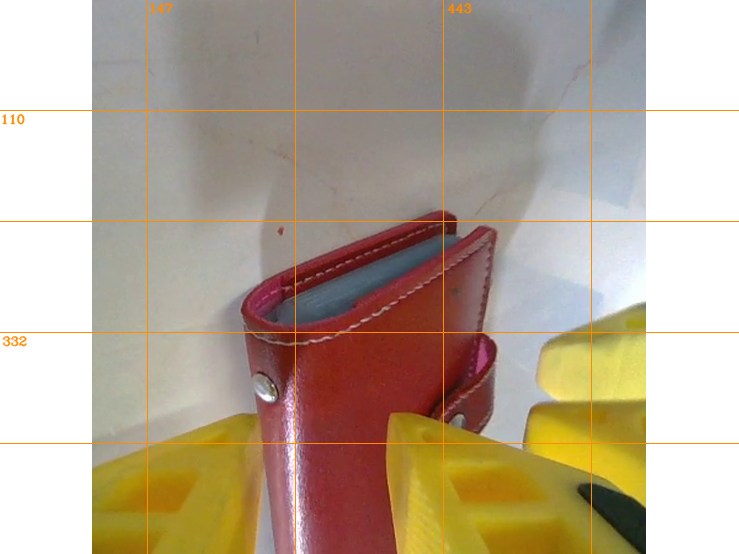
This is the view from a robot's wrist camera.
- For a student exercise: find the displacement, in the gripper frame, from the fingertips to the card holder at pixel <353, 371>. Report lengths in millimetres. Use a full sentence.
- For the jaws to reach the card holder at pixel <353, 371>, they need to travel 6mm right, 8mm up and 10mm forward.
